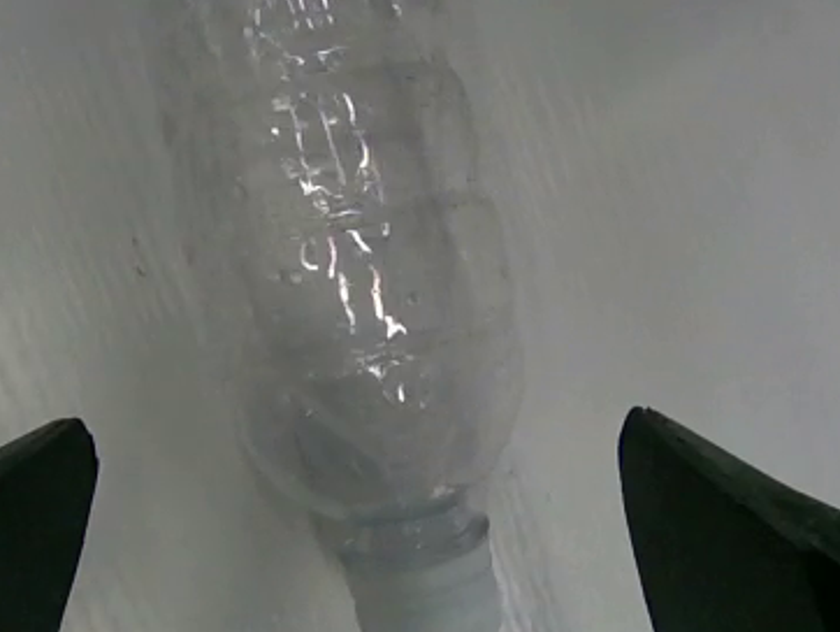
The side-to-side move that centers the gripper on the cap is 15 mm to the right.
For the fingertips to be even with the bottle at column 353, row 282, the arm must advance 40 mm.
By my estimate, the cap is 226 mm from the camera.
